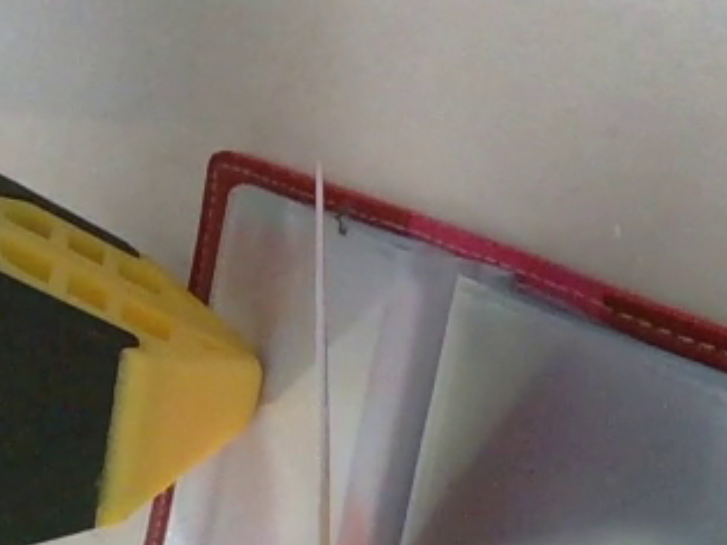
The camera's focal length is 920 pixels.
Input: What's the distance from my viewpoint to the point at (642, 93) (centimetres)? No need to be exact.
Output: The point at (642, 93) has a depth from the camera of 13 centimetres.
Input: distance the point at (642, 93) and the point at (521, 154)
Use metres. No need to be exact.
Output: The point at (642, 93) and the point at (521, 154) are 0.02 metres apart.
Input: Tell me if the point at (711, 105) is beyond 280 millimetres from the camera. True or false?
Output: False.
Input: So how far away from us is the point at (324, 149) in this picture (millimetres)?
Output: In this image, the depth of the point at (324, 149) is roughly 179 millimetres.
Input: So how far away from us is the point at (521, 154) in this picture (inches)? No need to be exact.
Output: From the lens, the point at (521, 154) is about 6 inches away.
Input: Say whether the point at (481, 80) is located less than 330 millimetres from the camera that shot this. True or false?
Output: True.
